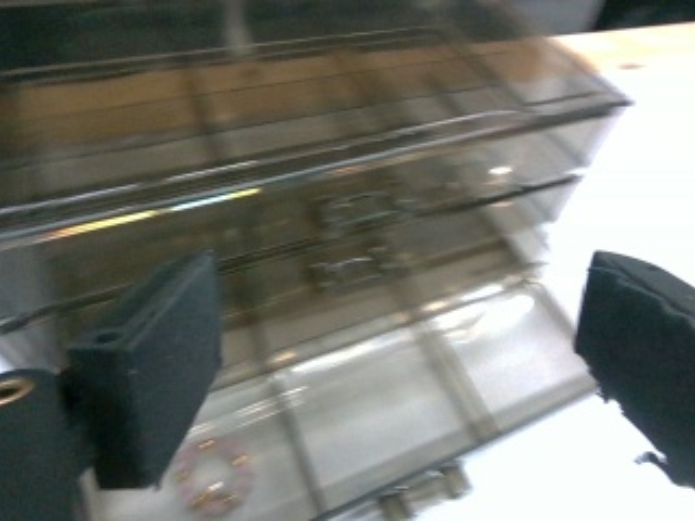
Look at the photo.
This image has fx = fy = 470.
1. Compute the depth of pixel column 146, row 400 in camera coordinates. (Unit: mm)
69
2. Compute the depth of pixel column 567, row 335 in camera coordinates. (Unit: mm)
236
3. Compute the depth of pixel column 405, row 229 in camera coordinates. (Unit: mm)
194
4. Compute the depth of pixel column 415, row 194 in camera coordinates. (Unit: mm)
179
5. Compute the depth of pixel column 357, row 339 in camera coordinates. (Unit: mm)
224
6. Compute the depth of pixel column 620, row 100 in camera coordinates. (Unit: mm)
181
